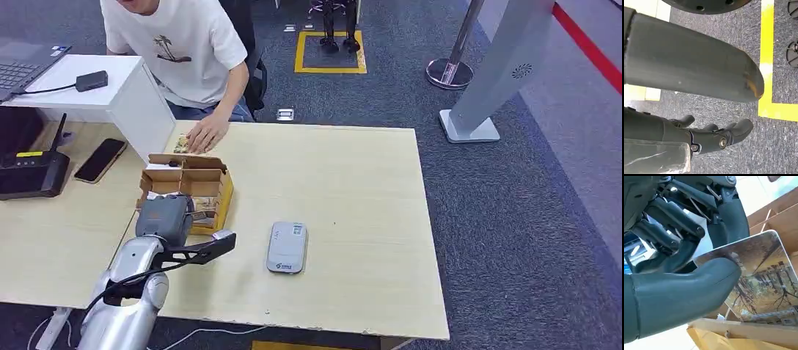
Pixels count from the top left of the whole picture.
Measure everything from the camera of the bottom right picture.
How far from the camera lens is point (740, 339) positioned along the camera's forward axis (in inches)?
5.72

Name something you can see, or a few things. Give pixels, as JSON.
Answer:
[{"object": "card", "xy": [767, 286]}]

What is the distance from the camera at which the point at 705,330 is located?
0.629 feet

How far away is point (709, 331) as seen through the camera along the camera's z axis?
18.6cm

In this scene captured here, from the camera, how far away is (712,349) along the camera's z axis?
0.203m

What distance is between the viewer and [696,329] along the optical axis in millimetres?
208

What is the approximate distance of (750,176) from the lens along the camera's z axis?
18.55 inches

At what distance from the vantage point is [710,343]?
199mm

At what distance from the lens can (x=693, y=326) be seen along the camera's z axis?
21.3 centimetres
